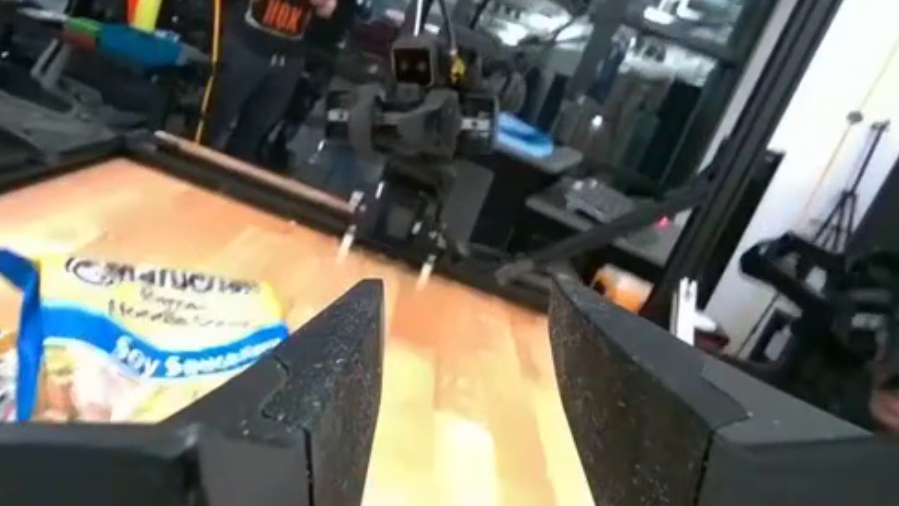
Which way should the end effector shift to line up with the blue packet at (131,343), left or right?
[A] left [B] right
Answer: A
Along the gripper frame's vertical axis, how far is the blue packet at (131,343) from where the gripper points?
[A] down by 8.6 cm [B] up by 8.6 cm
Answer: A
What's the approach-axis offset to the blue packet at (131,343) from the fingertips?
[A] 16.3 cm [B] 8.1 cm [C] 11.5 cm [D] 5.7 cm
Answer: C
